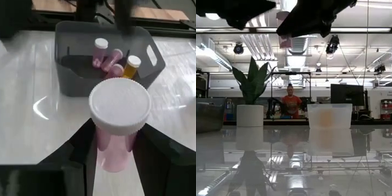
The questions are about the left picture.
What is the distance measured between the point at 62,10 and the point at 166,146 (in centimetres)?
50.8

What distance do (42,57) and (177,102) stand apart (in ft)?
0.99

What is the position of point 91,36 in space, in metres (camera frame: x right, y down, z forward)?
(-0.014, -0.132, 0.381)

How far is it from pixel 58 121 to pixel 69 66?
0.430ft

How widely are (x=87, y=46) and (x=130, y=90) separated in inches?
13.37

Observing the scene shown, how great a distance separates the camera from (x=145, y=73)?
0.31 m

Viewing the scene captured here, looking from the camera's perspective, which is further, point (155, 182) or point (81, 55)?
point (81, 55)

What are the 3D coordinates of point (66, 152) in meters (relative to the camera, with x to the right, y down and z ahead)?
(-0.012, 0.020, 0.065)

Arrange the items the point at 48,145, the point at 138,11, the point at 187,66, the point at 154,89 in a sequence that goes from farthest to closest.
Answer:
the point at 138,11 → the point at 187,66 → the point at 154,89 → the point at 48,145

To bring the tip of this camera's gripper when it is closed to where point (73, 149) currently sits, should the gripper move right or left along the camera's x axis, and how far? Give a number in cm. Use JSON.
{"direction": "left", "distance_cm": 2.2}

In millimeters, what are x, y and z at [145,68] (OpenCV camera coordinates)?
(84, -52, 314)

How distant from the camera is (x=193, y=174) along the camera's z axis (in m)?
0.05

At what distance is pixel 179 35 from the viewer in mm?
517

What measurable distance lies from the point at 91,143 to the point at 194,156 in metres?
0.04

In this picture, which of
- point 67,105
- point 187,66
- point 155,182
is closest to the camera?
point 155,182

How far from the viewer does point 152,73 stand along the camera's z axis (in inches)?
11.70

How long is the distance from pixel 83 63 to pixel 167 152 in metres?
0.34

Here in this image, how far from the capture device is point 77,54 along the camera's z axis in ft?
1.32

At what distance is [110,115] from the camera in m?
0.07

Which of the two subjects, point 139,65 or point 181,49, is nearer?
point 139,65

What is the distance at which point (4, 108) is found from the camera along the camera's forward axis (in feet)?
0.99

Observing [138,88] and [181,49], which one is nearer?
[138,88]

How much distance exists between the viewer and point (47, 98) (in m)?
0.33

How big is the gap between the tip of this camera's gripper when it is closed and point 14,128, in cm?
22.8

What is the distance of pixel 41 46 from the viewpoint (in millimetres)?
410

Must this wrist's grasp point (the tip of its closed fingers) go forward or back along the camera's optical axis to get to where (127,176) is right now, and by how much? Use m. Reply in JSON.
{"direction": "forward", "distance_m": 0.153}

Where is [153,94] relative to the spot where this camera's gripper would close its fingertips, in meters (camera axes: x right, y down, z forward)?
(0.102, -0.025, 0.258)
